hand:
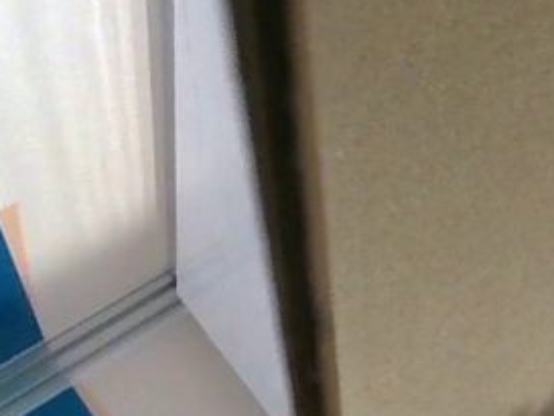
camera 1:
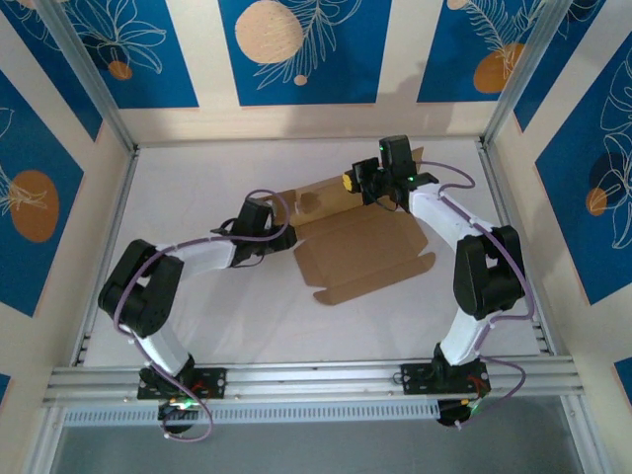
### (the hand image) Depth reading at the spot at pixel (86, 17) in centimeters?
Roughly 49.3 cm.

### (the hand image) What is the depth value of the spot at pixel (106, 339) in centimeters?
Roughly 81.6 cm.

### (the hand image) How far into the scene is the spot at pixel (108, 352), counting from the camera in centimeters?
Roughly 82.1 cm.

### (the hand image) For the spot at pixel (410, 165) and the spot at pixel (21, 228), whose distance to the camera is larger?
The spot at pixel (21, 228).

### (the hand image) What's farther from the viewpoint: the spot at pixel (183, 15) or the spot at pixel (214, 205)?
The spot at pixel (214, 205).

